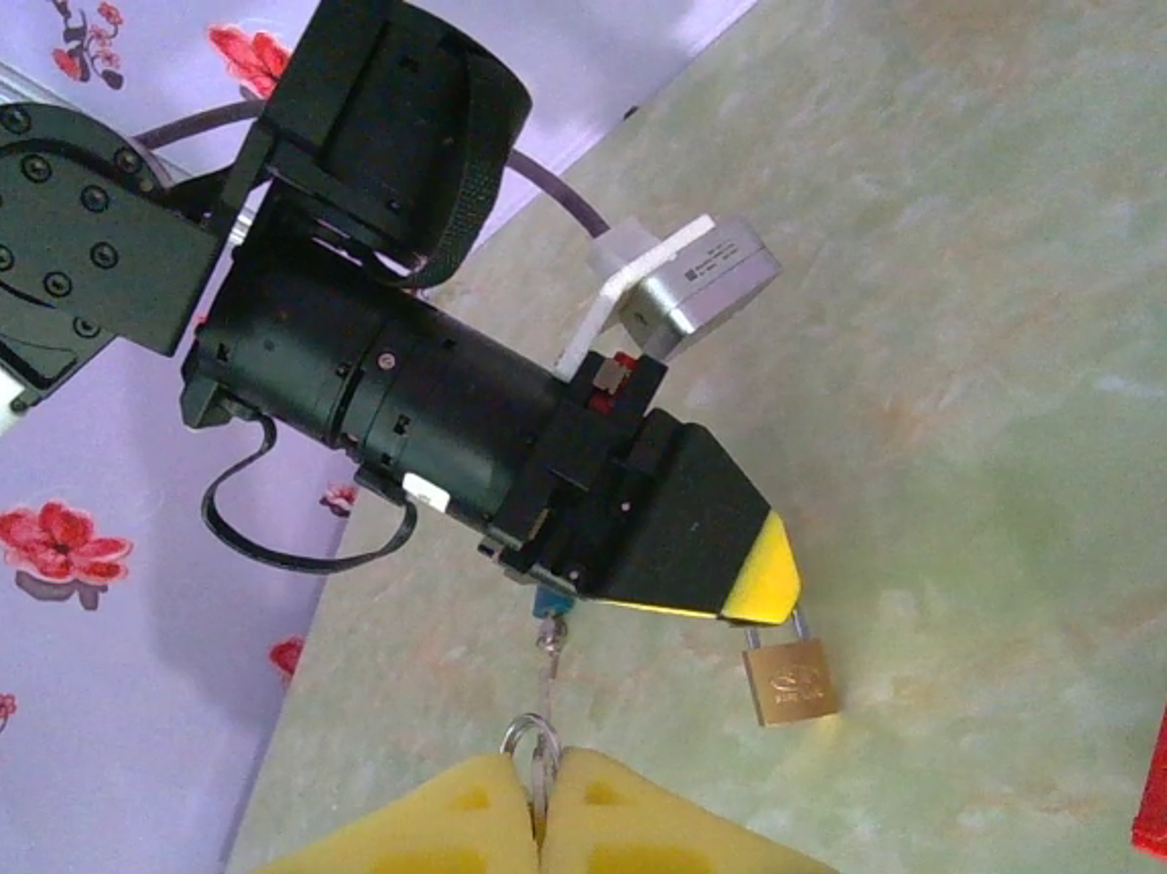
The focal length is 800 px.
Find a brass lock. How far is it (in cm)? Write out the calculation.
Pixel: (791, 681)
Edge pixels: (749, 680), (826, 659)
Size in the image = √((826 - 749)² + (680 - 659)²) = 80 px
True size ≈ 2.6 cm
Depth = focal length × true size / size in the image = 800 × 2.6 / 80 = 26.0 cm
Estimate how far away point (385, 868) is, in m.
0.067
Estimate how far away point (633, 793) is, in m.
0.078
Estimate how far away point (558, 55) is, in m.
0.590
